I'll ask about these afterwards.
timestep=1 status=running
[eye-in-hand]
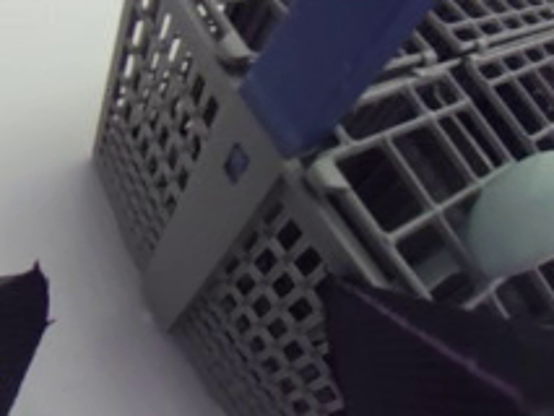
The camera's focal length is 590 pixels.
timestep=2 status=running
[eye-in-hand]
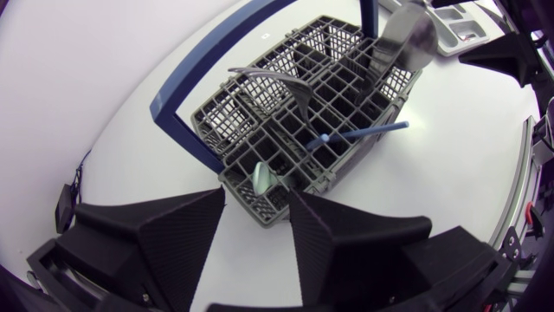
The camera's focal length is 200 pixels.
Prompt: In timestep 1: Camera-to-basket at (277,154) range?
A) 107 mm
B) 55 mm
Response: A

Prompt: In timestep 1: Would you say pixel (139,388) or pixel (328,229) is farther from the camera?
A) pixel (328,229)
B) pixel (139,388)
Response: B

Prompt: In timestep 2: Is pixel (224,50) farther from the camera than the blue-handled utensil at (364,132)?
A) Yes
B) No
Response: B

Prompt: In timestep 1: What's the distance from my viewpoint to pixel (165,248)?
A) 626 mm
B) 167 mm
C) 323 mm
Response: B

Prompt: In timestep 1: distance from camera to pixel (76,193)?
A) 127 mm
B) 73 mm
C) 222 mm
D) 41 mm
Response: C

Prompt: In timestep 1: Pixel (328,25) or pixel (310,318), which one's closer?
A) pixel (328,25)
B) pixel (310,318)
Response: A

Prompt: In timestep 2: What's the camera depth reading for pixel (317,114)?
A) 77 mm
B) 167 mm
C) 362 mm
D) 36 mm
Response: B

